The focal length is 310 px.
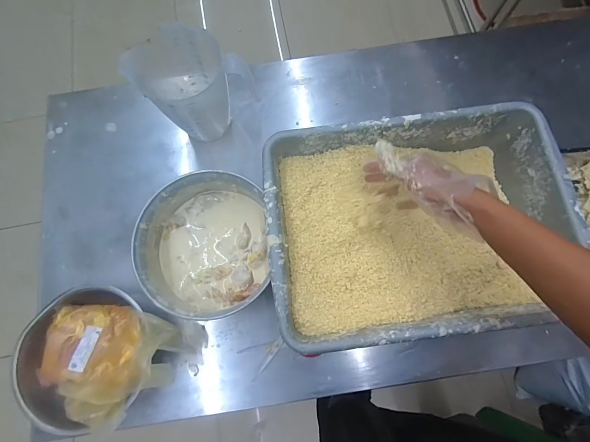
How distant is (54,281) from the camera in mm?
589

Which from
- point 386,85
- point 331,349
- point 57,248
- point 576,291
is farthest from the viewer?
point 386,85

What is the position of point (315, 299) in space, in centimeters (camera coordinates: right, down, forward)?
(3.1, 12.1, 48.2)

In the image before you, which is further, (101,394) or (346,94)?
(346,94)

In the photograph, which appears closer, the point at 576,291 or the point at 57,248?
the point at 576,291

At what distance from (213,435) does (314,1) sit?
243.8cm

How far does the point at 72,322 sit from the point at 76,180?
0.291 m

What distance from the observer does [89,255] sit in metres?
0.616

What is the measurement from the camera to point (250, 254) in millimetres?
551

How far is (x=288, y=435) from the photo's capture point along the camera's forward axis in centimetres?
135.3

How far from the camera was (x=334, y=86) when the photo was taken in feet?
2.271

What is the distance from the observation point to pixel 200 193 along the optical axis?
22.85 inches

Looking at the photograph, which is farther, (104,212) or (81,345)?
(104,212)

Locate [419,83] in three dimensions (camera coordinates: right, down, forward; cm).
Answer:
(27.7, -30.6, 70.0)

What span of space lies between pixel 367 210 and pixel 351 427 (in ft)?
1.439

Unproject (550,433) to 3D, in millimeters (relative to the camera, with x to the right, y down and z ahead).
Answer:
(965, 803, 1183)

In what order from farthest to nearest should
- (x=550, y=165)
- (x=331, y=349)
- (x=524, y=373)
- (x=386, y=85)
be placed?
1. (x=524, y=373)
2. (x=386, y=85)
3. (x=550, y=165)
4. (x=331, y=349)

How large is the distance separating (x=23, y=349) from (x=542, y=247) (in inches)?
30.04

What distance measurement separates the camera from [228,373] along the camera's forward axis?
566mm

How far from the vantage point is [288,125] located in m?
0.687

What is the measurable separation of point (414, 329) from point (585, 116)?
0.673 metres

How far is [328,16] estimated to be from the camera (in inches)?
78.17

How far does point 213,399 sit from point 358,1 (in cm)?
218.0
